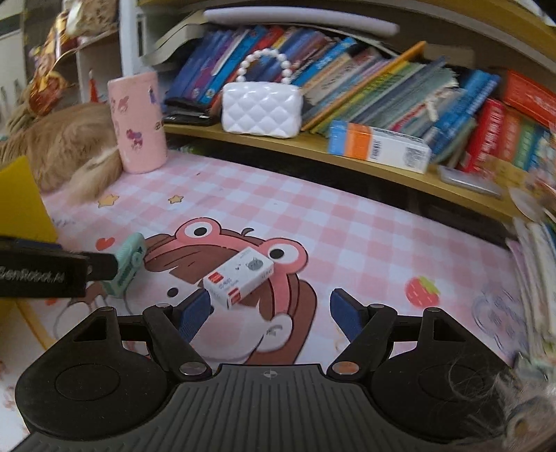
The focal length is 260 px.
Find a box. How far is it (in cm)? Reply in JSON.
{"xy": [239, 276], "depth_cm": 20.3}
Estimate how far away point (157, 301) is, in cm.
19.7
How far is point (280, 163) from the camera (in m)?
0.41
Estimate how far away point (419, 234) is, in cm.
27.5
